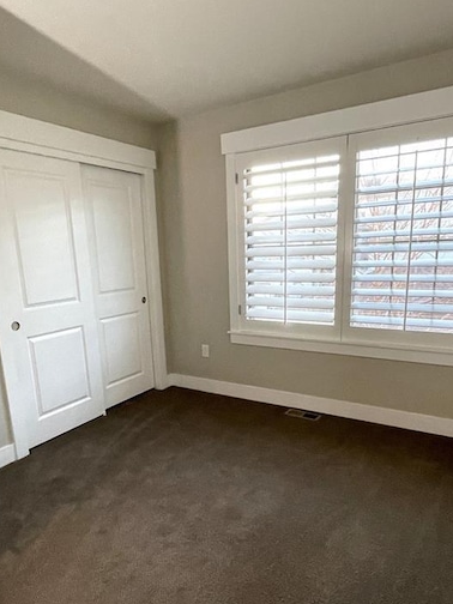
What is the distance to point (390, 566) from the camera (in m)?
1.64

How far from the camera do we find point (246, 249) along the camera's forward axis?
3456mm

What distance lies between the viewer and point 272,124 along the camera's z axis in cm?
324

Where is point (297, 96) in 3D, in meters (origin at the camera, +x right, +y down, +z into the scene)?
(0.51, -1.47, 3.15)

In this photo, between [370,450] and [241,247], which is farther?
[241,247]

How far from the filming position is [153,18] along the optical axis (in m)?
2.13

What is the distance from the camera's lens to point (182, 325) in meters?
3.93

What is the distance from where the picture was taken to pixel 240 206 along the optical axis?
3439mm

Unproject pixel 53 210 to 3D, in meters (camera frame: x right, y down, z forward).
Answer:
(-1.23, -0.63, 2.89)

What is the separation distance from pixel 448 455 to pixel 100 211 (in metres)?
3.07

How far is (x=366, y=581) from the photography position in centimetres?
156

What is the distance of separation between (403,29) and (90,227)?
2.35 m

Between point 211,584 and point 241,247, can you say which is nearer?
point 211,584

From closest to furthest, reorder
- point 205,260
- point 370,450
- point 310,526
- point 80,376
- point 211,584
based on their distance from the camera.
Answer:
point 211,584 → point 310,526 → point 370,450 → point 80,376 → point 205,260

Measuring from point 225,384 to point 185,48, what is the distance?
2557 millimetres

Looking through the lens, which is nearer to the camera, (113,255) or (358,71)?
(358,71)

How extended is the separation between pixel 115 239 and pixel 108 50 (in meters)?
1.40

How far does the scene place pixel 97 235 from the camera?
130 inches

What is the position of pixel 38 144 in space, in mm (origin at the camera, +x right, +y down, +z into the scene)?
(-1259, -1027, 2763)

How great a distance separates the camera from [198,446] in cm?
272

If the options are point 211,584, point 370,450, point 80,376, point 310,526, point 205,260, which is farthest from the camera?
point 205,260

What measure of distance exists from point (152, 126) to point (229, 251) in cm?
134

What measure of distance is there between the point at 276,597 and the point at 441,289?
210 centimetres
